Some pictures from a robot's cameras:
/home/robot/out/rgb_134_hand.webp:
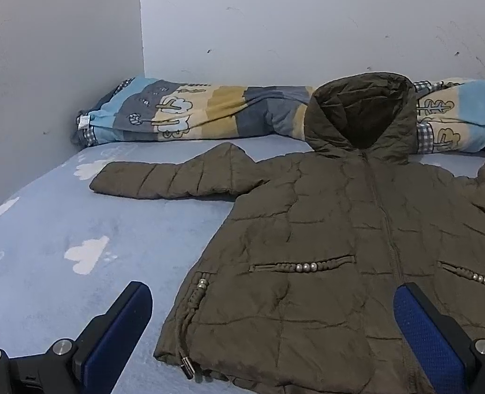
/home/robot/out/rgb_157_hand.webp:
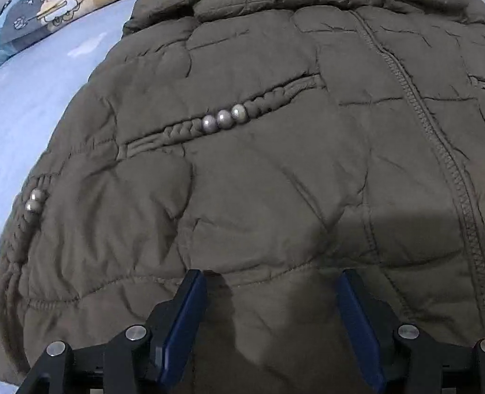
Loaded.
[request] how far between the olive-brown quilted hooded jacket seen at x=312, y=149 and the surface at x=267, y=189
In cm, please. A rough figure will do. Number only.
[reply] 3
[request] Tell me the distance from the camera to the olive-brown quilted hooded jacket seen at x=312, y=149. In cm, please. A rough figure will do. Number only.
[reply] 14
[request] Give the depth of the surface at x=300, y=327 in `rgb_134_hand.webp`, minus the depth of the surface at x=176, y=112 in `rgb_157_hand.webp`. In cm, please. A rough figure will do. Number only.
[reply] 9
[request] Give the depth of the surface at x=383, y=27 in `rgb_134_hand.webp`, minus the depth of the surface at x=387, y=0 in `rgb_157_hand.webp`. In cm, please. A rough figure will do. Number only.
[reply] 75
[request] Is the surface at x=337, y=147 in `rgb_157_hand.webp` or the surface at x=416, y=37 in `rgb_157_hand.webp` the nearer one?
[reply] surface at x=337, y=147 in `rgb_157_hand.webp`
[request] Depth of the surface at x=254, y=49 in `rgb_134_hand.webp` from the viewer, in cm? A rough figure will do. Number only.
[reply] 116
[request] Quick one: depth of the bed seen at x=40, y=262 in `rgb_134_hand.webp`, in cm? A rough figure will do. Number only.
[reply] 42
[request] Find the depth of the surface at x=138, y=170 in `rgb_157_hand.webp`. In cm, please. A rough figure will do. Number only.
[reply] 16
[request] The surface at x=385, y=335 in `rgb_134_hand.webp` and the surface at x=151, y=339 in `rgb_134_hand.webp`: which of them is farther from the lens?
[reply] surface at x=151, y=339 in `rgb_134_hand.webp`
